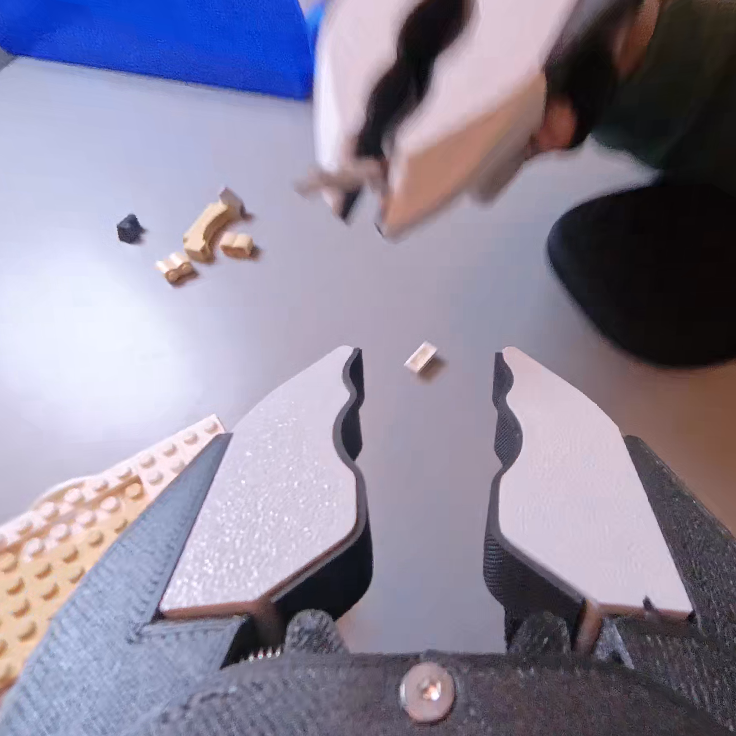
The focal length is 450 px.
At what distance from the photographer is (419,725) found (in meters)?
0.046

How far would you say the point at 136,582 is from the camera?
0.069 meters

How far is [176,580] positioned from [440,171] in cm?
10.6

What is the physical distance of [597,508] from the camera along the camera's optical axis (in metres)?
0.071

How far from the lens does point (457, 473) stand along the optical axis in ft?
0.625

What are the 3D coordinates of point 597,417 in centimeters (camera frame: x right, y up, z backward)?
(5.0, -1.1, -9.2)

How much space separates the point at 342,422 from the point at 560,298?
0.193m

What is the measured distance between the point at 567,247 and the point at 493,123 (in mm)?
158

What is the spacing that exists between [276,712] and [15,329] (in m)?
0.266

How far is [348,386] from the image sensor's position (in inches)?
4.27

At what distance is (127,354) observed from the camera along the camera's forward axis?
23.9 centimetres

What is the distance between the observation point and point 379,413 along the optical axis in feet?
0.689

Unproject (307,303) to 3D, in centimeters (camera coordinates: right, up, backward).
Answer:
(-3.0, 3.4, -25.2)

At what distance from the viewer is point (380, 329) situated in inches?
9.42

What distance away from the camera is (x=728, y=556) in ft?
0.200

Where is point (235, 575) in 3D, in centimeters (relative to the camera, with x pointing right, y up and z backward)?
(-1.9, -3.0, -6.8)
